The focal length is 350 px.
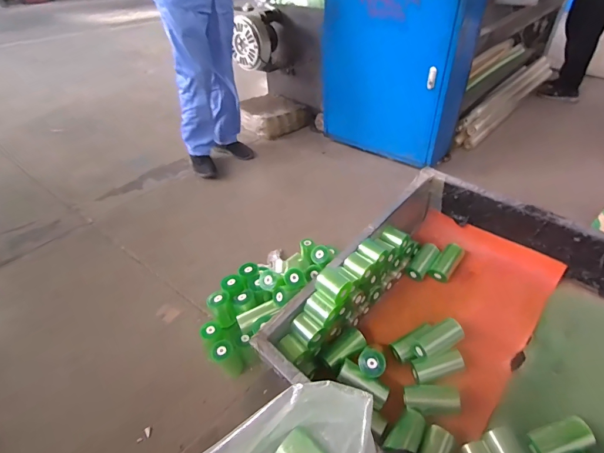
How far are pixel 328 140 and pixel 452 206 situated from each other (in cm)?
96.0

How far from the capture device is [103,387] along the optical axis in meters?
1.060

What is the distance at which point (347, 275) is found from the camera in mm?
856

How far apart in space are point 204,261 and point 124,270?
266 mm

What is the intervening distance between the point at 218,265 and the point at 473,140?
4.876 feet

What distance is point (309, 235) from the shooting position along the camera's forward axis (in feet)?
4.987

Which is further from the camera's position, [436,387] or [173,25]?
[173,25]

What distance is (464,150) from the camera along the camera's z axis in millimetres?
1874

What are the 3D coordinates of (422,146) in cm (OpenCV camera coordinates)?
(56.1, -36.9, 157.6)

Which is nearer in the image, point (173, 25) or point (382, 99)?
point (173, 25)

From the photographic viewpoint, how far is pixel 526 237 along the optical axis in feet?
3.252

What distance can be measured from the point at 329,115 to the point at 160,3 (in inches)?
35.69

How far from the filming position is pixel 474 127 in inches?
72.38

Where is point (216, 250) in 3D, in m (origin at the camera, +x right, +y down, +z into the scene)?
(-0.332, 0.095, 1.363)

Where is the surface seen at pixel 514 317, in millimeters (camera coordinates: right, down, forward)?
(586, 251, 935)

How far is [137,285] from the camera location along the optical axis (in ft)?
3.857

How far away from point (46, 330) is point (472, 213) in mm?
1332

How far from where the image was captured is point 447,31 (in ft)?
4.183

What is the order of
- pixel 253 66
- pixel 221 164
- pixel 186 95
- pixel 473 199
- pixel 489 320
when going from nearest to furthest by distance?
pixel 489 320
pixel 473 199
pixel 186 95
pixel 221 164
pixel 253 66

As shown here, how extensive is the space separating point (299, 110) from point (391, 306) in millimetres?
1401

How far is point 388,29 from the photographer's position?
144.1cm

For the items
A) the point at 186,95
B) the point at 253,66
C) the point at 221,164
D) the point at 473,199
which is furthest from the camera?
the point at 253,66
